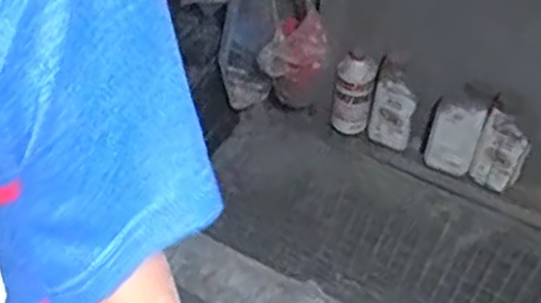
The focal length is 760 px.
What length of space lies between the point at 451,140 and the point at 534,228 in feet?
0.792

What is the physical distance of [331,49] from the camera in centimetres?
152.7

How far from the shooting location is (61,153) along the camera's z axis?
0.868 feet

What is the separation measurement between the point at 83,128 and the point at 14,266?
5.4 centimetres

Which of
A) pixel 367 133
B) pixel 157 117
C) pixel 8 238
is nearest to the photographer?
pixel 8 238

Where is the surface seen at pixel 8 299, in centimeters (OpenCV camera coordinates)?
(-9.4, 5.3, 27.2)

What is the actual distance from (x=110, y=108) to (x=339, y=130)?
1371mm

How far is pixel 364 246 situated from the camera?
60.55 inches

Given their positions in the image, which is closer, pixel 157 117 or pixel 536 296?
pixel 157 117

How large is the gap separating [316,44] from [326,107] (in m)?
0.278

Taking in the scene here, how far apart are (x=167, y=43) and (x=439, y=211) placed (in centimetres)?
133.2

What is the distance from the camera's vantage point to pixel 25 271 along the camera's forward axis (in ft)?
0.894

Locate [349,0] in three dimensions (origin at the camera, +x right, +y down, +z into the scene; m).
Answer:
(0.149, -0.285, 1.443)

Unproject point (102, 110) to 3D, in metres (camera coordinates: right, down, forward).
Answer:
(-0.060, -0.015, 0.271)

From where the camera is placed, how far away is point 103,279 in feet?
1.013

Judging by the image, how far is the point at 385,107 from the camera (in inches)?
60.93

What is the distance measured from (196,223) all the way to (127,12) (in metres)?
0.099

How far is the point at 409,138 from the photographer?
157.6 centimetres

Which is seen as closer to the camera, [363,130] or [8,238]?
[8,238]

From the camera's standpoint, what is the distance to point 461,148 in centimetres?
151.9

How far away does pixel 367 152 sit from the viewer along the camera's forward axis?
1621 mm

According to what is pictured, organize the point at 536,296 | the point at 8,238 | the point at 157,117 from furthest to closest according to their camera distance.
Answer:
the point at 536,296
the point at 157,117
the point at 8,238

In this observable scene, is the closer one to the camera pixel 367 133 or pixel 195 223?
pixel 195 223
